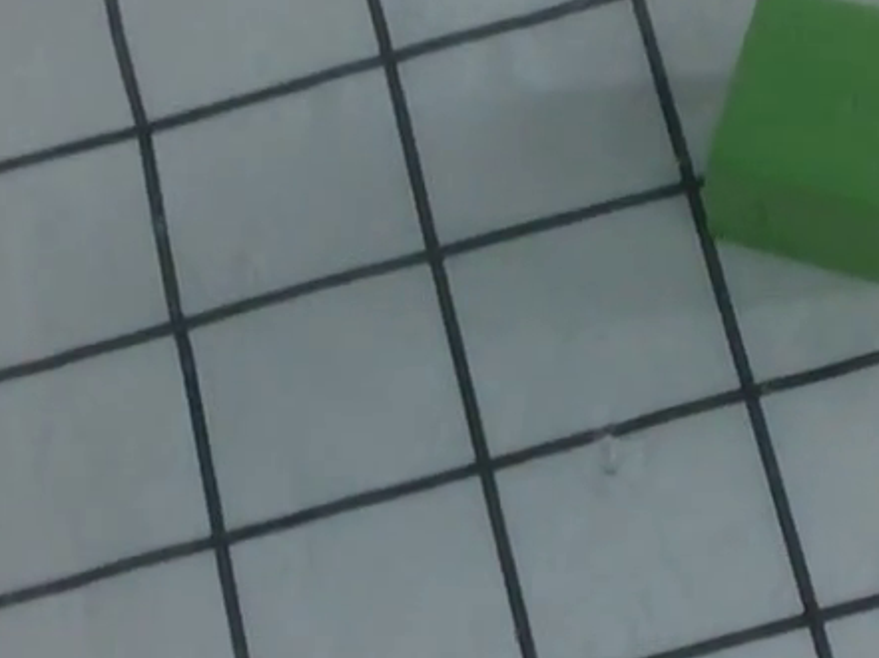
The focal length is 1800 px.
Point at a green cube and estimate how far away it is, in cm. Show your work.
Pixel: (846, 68)
Edge pixels: (792, 258), (864, 5)
Size in the image = sqrt((864 - 792)**2 + (258 - 5)**2) = 263 px
Actual size ~ 4.5 cm
Depth = focal length * actual size / size in the image = 1800 * 4.5 / 263 = 30.8 cm
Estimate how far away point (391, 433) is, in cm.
31.9
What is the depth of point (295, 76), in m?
0.340
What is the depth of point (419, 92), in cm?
33.7
